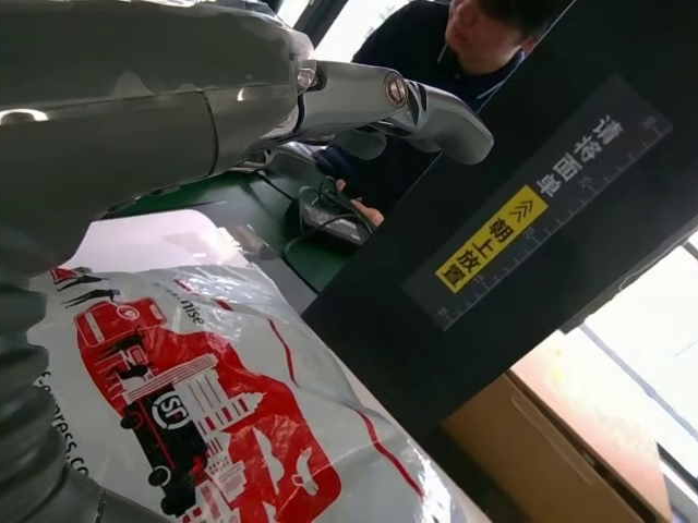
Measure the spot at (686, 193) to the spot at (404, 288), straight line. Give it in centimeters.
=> 19.3 cm
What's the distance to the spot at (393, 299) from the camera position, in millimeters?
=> 367 mm
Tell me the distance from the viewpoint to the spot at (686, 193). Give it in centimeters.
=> 27.1 cm
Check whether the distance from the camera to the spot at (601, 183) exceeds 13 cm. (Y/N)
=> Y
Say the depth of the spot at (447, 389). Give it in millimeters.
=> 364 mm
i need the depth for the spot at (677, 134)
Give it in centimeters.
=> 26.6 cm
